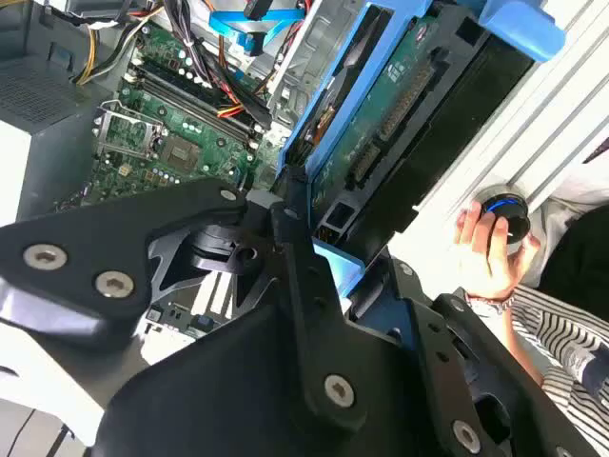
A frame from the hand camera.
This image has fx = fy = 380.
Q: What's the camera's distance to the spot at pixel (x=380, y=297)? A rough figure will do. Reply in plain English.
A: Measured from the camera, the spot at pixel (x=380, y=297) is 12 cm away.
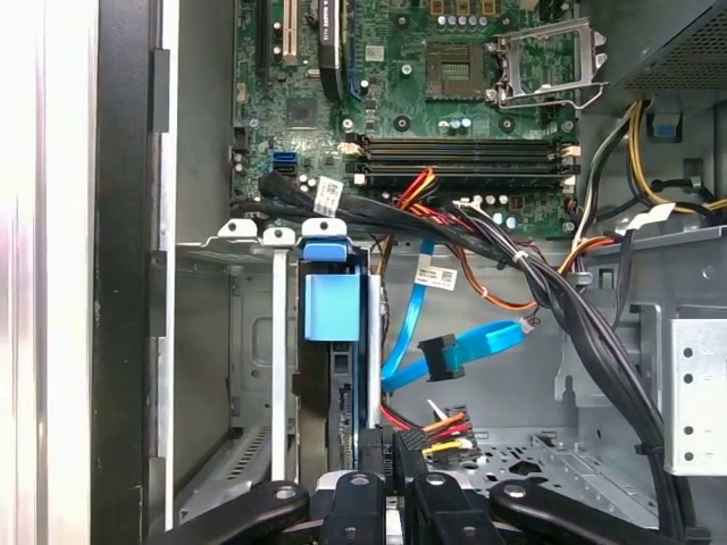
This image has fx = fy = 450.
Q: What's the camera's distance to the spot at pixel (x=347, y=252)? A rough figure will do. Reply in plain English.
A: Measured from the camera, the spot at pixel (x=347, y=252) is 18 cm away.
